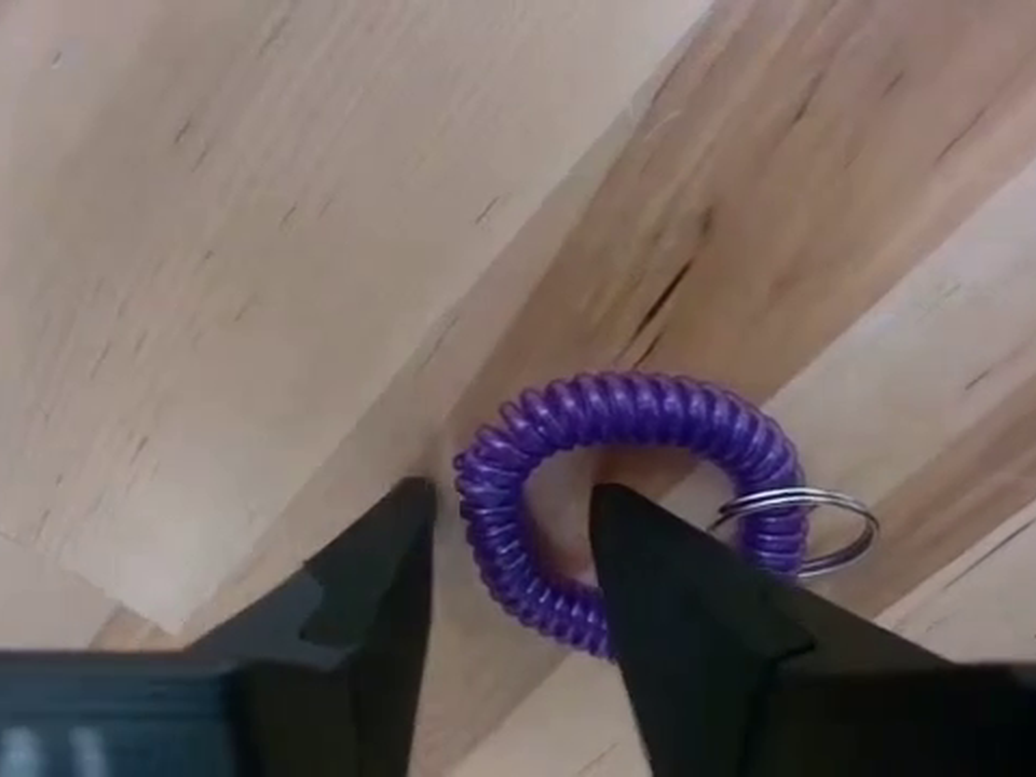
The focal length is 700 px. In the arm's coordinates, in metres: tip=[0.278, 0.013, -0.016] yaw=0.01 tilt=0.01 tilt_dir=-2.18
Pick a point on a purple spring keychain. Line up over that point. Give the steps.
Purple spring keychain: at (633, 404)
Where the gripper would land: (530, 518)
Gap right in the image ≈ 0.010 m
Gap up in the image ≈ 0.025 m
Image right, in the arm's axes = (cos(yaw), sin(yaw)) = (cos(0.01), sin(0.01)) = (1.000, 0.010)
Image up, in the arm's axes = (-sin(yaw), cos(yaw)) = (-0.010, 1.000)
Move = gap right × image right + gap up × image up = 0.010 × (1.000, 0.010) + 0.025 × (-0.010, 1.000) = (0.010, 0.025) m
New position = tip + move = (0.278, 0.013) + (0.010, 0.025) = (0.288, 0.038) m
Distance to move = √(0.010² + 0.025²) = 0.027 m
Lined up to begin with (within 0.02 m)? 0.027 ≥ 0.02, so no
